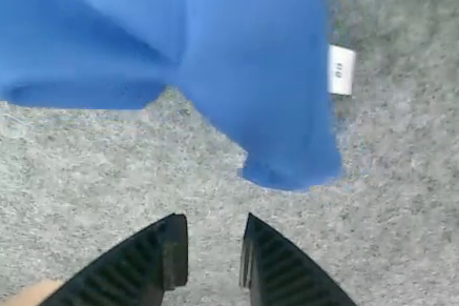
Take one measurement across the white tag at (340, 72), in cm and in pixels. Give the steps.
Real size ≈ 1.7 cm
Edges: (340, 94), (342, 47)
Size in the image = sqrt((342 - 340)^2 + (94 - 47)^2) = 47 px
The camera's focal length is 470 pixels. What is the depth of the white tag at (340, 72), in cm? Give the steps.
Depth = focal length * real size / size in the image = 470 * 1.7 / 47 = 17.0 cm
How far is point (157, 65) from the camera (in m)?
0.163
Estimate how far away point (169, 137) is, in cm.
19.5
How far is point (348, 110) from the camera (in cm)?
18.3
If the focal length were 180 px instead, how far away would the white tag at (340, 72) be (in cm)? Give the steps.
Depth = focal length * real size / size in the image = 180 * 1.7 / 47 = 6.5 cm
